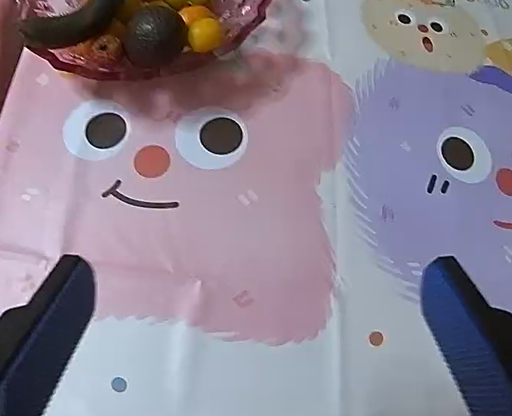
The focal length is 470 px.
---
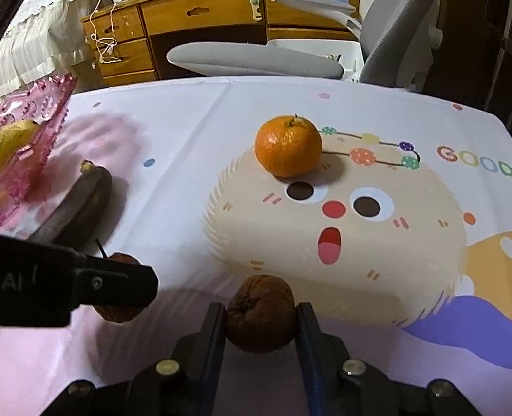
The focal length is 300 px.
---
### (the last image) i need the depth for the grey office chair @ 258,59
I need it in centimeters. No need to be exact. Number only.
34

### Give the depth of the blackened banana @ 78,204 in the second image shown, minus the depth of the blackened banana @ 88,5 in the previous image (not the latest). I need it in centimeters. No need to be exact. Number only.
-21

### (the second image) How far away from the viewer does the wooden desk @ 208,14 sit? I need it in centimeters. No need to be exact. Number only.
91

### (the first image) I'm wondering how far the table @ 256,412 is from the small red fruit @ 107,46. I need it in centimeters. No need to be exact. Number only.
35

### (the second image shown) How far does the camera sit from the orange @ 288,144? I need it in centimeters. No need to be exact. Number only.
18

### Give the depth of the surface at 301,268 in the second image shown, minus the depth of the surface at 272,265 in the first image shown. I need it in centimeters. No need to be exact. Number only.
-24

